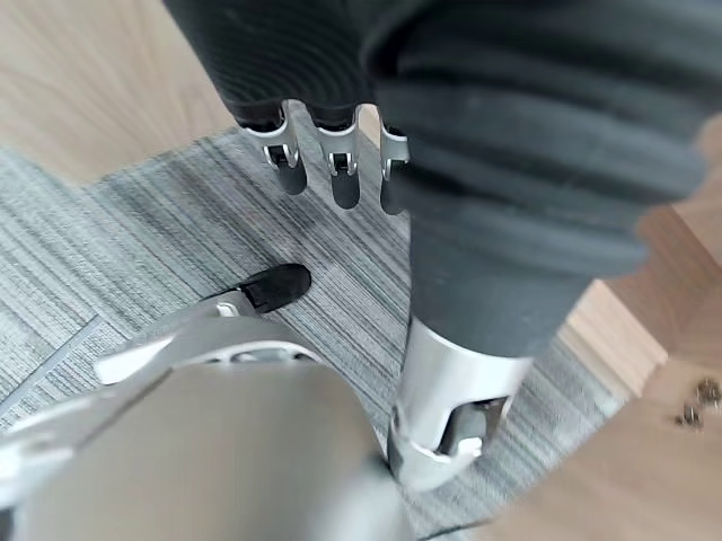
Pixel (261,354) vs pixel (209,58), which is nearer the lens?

pixel (209,58)

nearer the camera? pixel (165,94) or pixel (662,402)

pixel (165,94)

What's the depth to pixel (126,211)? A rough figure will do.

0.55 metres

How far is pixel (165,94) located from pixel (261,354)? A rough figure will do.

0.42 metres

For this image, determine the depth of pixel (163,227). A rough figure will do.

0.56 metres

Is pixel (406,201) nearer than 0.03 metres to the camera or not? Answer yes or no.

no

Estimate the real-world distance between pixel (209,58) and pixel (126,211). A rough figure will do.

0.59 metres

